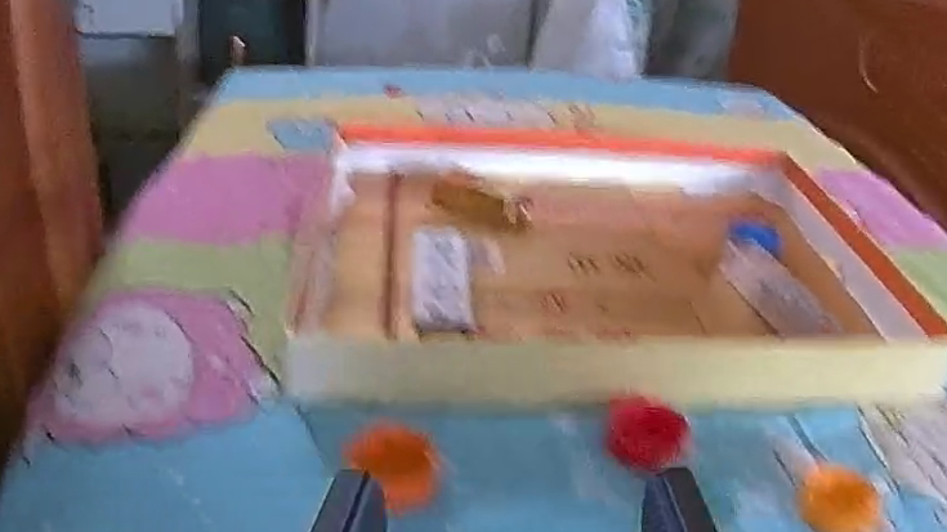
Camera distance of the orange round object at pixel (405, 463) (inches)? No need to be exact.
Roughly 11 inches.
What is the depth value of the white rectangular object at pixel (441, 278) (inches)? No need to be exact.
Roughly 14 inches.
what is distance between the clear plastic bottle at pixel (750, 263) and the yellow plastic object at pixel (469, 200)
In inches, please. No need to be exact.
Somewhere around 6 inches.
